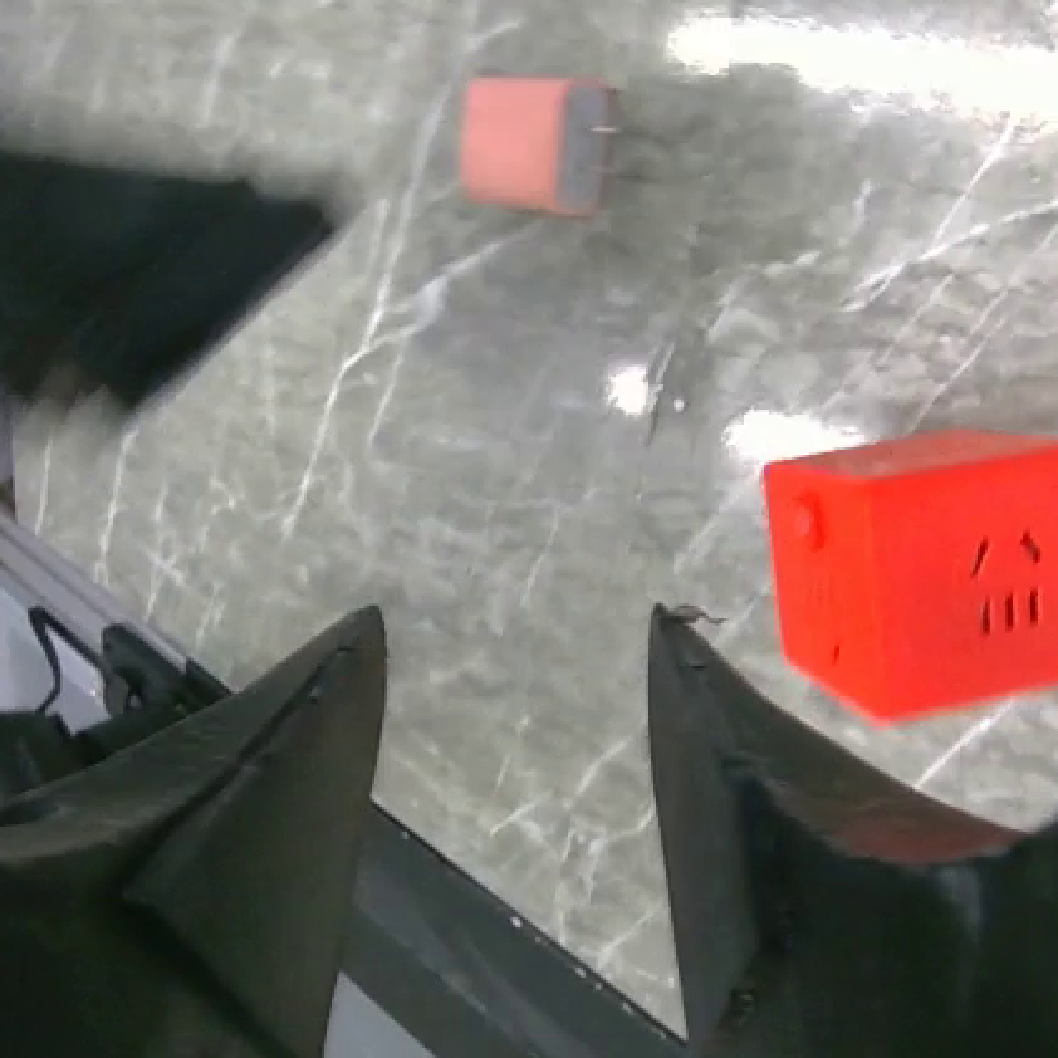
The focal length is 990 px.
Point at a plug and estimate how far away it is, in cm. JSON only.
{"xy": [536, 144], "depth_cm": 32.0}
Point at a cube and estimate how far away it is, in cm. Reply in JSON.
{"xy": [938, 571], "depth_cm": 22.6}
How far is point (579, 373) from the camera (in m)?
0.365
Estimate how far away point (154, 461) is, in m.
0.571
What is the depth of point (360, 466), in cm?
45.4
